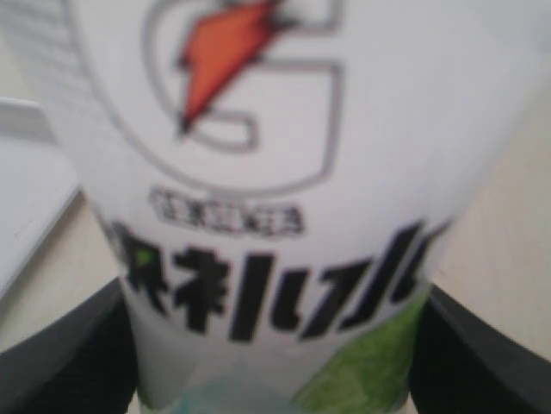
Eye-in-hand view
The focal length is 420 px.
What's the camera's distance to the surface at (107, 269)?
Looks like 16.5 cm.

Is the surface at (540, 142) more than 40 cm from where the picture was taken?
no

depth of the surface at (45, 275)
Approximately 16.3 cm.

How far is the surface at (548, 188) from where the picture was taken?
About 19.8 cm.

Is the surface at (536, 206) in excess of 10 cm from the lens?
yes

